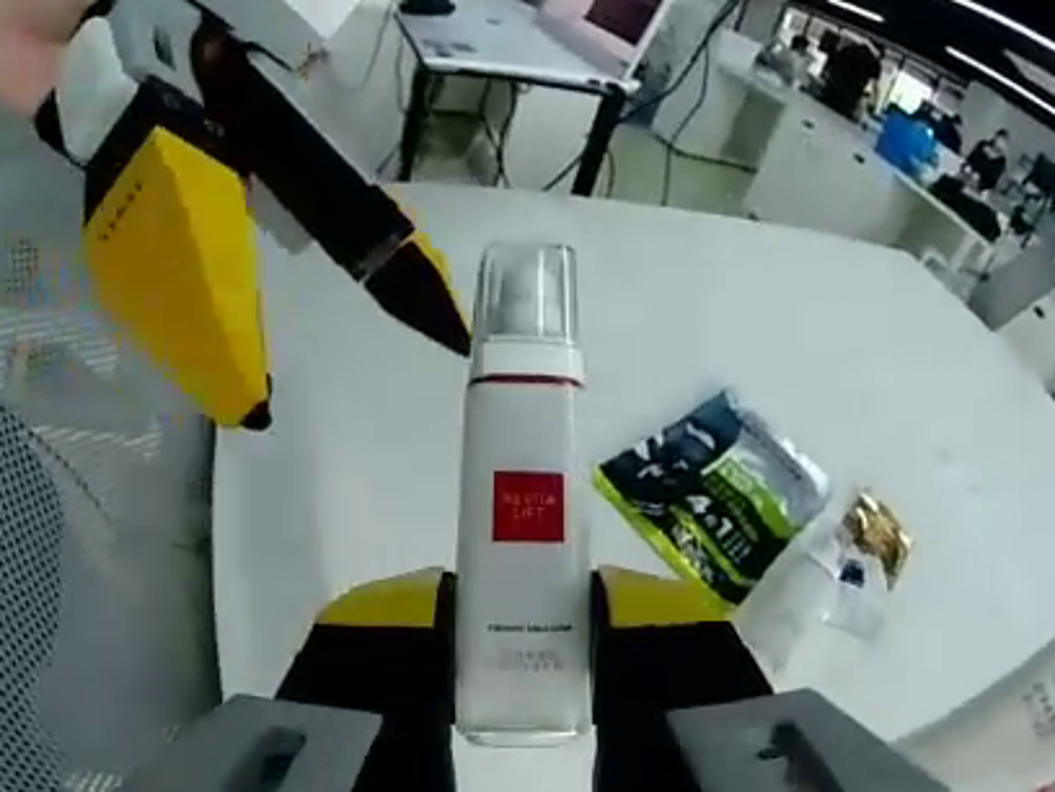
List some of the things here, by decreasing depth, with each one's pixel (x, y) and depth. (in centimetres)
1. white desk: [818, 169]; 243.0 cm
2. small gold packet: [870, 526]; 32.4 cm
3. green snack packet: [717, 493]; 31.9 cm
4. white squeeze tube: [523, 555]; 10.5 cm

